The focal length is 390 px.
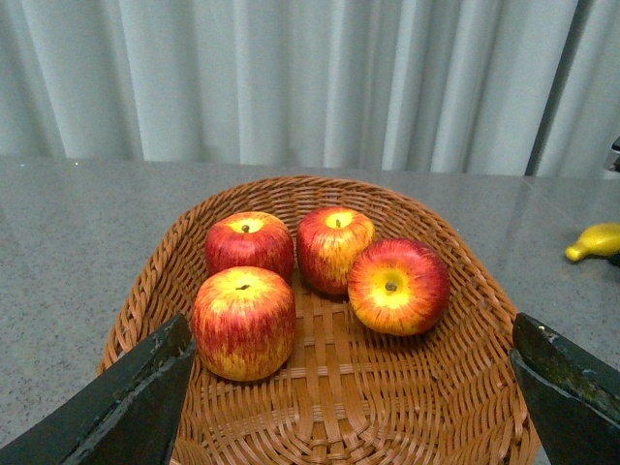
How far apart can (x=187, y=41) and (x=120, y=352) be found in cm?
53.7

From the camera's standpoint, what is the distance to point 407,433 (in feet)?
0.744

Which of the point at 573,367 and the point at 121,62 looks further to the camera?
the point at 121,62

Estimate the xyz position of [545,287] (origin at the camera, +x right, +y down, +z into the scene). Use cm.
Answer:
(23.4, 4.8, 38.0)

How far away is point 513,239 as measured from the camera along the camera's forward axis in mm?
462

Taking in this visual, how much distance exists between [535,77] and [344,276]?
19.44 inches

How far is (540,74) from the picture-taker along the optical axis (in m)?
0.573

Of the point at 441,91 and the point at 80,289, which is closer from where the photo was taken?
the point at 80,289

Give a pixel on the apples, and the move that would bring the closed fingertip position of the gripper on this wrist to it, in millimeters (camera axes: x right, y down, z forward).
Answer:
(244, 321), offset (-47, 27, 125)

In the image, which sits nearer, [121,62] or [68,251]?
[68,251]

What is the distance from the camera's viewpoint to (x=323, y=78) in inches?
24.06

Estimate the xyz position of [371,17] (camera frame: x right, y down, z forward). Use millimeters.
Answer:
(92, -330, 574)

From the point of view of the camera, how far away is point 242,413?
23.5 cm

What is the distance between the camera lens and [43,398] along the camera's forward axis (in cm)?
25.4

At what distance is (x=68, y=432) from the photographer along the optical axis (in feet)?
0.199

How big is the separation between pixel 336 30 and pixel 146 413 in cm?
58.9

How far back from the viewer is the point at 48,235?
437mm

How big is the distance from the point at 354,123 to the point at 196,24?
0.288 metres
